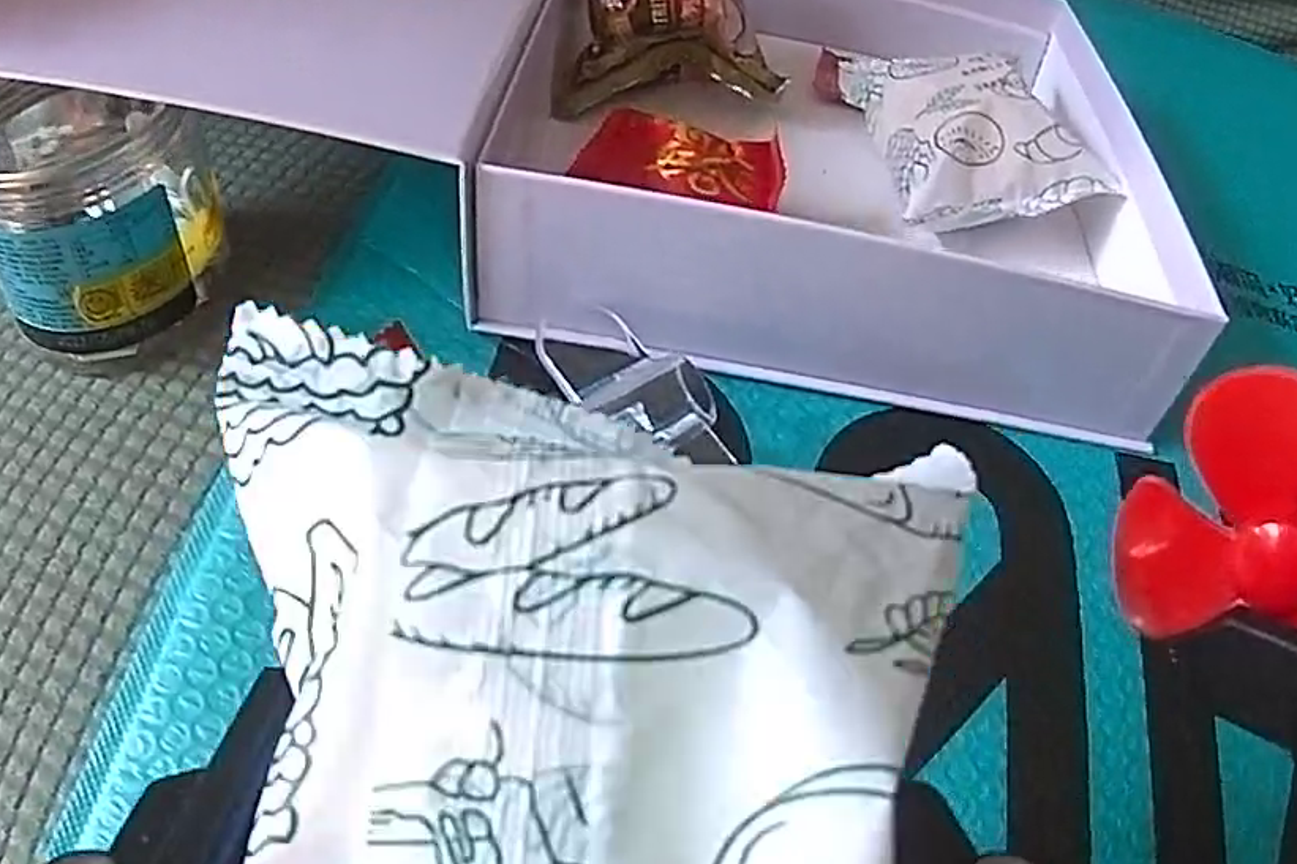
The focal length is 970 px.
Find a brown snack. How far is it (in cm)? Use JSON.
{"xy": [665, 33], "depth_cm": 34.2}
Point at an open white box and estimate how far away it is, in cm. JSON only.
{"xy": [828, 349], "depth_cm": 27.2}
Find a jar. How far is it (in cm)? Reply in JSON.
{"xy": [97, 229], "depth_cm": 24.4}
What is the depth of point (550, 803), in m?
0.08
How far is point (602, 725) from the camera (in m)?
0.08
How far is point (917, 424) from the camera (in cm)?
27.8
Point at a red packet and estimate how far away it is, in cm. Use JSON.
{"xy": [678, 157], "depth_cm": 29.7}
